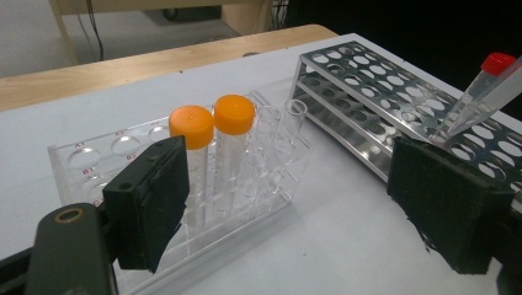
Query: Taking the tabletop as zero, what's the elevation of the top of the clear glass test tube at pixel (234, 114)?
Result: It reaches 12.3 cm.
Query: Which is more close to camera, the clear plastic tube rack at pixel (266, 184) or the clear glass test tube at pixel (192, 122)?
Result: The clear glass test tube is the nearer one.
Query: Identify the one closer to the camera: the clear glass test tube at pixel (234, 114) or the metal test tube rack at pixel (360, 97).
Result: Should be the clear glass test tube.
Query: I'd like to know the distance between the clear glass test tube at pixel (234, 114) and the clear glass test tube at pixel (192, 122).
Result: Best guess: 2.1 cm.
